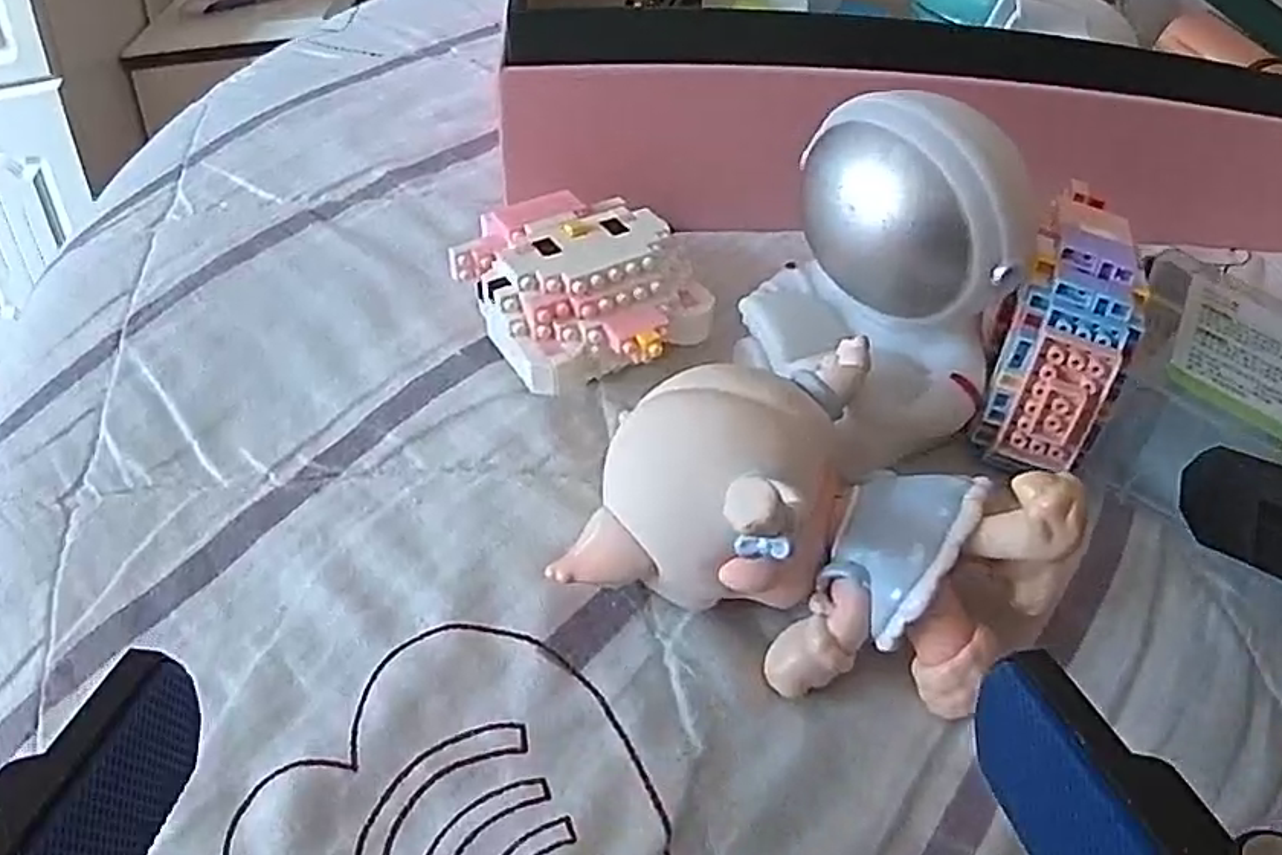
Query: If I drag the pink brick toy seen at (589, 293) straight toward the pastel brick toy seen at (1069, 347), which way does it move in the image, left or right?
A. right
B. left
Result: A. right
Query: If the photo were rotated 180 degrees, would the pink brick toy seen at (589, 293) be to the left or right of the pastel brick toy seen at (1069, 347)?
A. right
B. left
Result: A. right
